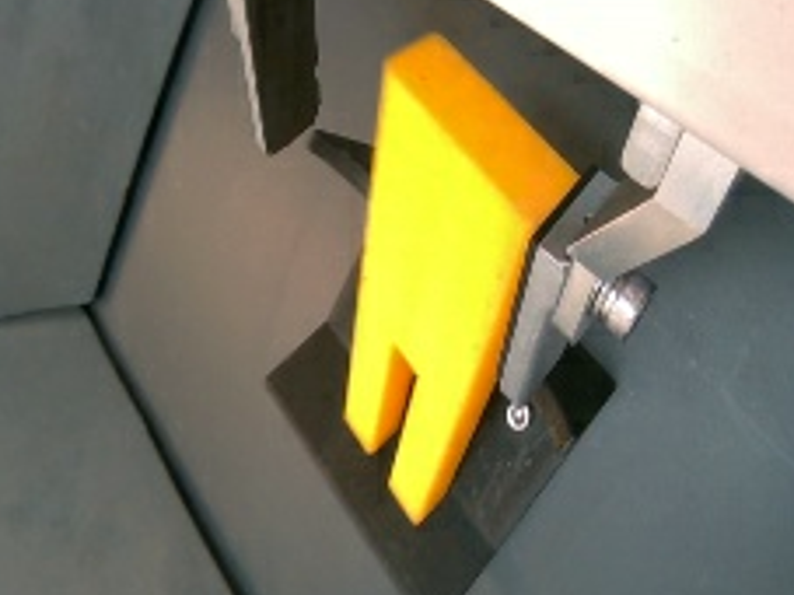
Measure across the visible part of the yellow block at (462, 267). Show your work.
Actual size ≈ 13.7 cm
Opposite edges: (435, 504), (485, 80)
Size in pixels = √((485 − 435)² + (504 − 80)²) = 427 px
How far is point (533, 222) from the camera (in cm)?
12.3
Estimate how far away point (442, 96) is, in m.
0.138
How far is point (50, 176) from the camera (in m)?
0.364
